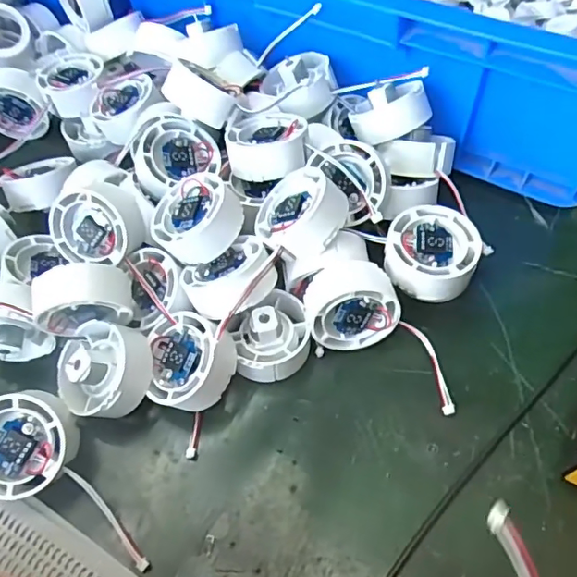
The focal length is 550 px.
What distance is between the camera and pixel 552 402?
1.056 feet

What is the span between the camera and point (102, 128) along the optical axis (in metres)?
0.427

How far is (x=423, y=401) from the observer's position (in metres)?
0.325

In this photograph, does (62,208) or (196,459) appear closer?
(196,459)

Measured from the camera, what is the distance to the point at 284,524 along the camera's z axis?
0.290 meters

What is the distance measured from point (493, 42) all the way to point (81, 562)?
1.238ft

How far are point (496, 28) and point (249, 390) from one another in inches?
10.41

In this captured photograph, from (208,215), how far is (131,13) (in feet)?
0.806

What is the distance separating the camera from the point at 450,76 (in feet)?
1.208

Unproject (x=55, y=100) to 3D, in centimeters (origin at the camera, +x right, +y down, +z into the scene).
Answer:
(-18.3, -14.8, 43.2)

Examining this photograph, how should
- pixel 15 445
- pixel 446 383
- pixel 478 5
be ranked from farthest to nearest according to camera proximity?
pixel 478 5 > pixel 446 383 > pixel 15 445

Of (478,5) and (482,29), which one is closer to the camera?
(482,29)

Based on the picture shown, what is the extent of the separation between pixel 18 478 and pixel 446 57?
357 mm

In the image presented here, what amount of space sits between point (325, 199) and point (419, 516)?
17.8 centimetres

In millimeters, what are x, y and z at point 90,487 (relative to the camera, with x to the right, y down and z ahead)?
(-109, 109, 301)

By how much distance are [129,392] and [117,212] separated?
11.2 centimetres

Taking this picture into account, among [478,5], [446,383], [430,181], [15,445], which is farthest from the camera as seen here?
[478,5]

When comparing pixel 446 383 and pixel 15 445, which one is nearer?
pixel 15 445

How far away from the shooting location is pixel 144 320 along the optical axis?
336 millimetres

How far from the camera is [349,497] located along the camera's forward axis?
29.7cm

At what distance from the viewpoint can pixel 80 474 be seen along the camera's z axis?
11.97 inches

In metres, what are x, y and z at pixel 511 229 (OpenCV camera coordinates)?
(0.160, -0.042, 0.394)

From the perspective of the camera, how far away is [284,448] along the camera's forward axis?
1.022ft
